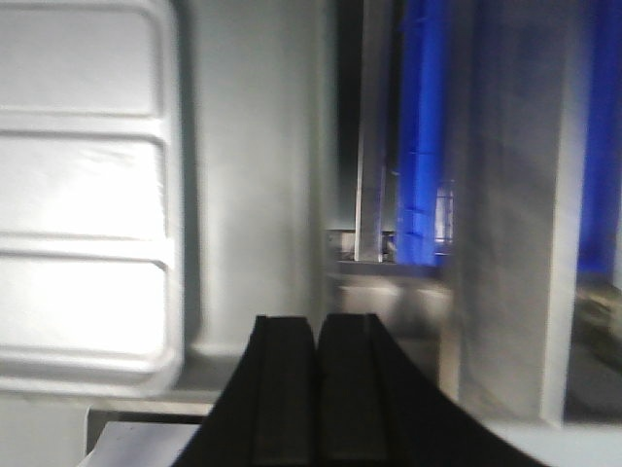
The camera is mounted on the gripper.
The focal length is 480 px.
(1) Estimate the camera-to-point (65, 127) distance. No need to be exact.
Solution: 19 cm.
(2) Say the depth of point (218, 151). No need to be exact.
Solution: 19 cm.
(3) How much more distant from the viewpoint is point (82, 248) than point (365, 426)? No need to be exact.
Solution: 11 cm.
